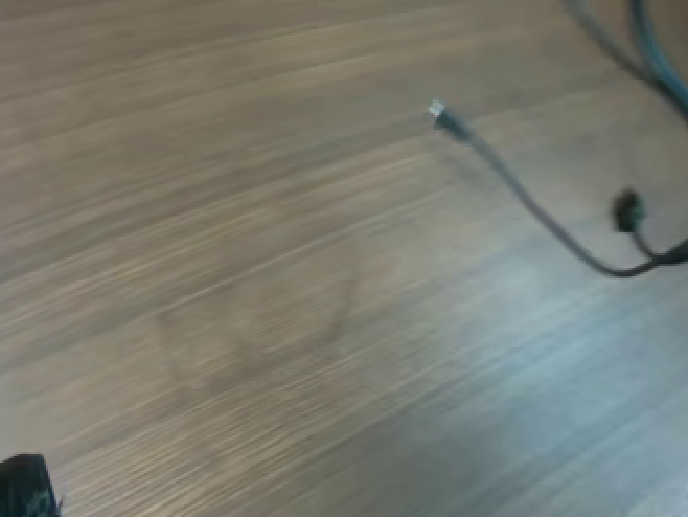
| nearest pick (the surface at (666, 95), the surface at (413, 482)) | The surface at (413, 482). |
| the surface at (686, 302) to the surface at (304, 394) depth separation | 12.0 cm. |
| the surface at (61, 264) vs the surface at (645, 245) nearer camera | The surface at (61, 264). |
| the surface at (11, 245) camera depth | 34.9 cm. |
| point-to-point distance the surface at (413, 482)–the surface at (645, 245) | 26.0 cm. |
